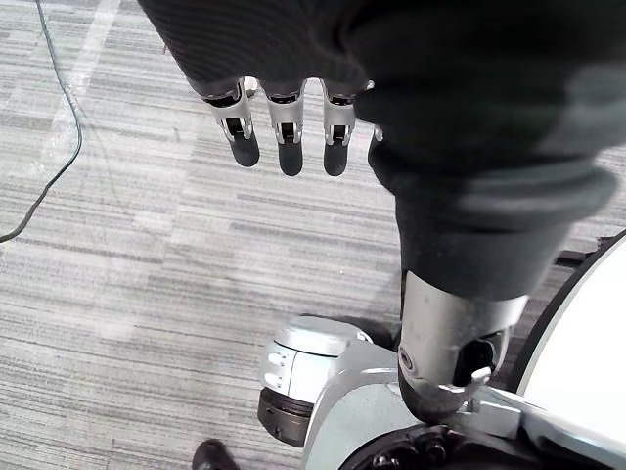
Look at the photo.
Which is at less depth: the point at (257, 381) or the point at (182, 168)?
The point at (257, 381)
Which is at less depth: the point at (488, 217) or the point at (291, 205)?
The point at (488, 217)
Which is at less depth: the point at (118, 222) or the point at (410, 260)?
The point at (410, 260)
How far does the point at (403, 307) lie from the point of view of this shot in cm?
Approximately 8.6 cm
distance the point at (403, 307) and the point at (118, 222)
Answer in cm.
Approximately 72.1 cm
